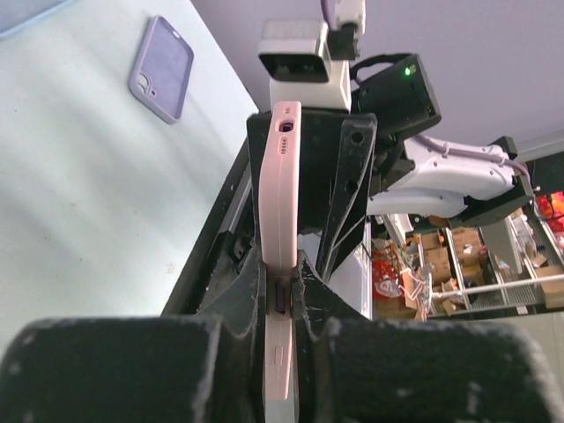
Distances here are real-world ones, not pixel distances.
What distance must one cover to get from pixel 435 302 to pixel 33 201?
179.06 inches

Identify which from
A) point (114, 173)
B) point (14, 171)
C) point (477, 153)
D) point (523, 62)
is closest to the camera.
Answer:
point (14, 171)

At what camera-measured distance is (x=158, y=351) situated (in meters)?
0.032

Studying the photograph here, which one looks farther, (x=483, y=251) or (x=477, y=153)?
(x=483, y=251)

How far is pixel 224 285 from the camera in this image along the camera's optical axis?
45.1 centimetres

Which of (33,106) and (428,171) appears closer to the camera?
(33,106)

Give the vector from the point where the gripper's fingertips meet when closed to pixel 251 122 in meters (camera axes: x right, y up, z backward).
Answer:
(-0.022, 0.083, -0.096)

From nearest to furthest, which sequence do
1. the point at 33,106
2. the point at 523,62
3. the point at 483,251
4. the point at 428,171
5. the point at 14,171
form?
1. the point at 14,171
2. the point at 33,106
3. the point at 428,171
4. the point at 523,62
5. the point at 483,251

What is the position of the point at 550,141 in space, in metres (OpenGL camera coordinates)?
(0.541, 0.148, -0.695)

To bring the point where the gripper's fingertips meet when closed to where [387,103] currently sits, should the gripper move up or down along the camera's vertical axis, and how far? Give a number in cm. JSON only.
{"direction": "up", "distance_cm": 11.0}

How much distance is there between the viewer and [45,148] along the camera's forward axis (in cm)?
29.7

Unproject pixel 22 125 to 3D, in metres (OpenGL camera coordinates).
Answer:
(-0.220, 0.074, -0.285)

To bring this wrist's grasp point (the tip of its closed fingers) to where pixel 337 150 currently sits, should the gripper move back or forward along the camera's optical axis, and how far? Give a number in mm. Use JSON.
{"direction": "forward", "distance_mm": 96}

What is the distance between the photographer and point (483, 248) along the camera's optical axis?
4.079 meters

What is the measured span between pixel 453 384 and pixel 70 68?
417 mm

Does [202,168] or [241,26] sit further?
[241,26]

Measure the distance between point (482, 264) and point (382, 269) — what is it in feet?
4.795

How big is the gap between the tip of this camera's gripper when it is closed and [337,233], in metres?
0.094

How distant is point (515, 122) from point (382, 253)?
2991 millimetres

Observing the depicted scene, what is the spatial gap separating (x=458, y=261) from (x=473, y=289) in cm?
36.3

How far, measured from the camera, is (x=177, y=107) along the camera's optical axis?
458mm

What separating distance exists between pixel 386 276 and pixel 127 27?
3.527 meters

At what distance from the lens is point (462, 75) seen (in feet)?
2.061

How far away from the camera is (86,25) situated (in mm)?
370

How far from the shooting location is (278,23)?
0.688ft

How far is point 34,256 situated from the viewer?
0.876 feet

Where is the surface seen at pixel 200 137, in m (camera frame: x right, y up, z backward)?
(-0.122, 0.111, -0.495)
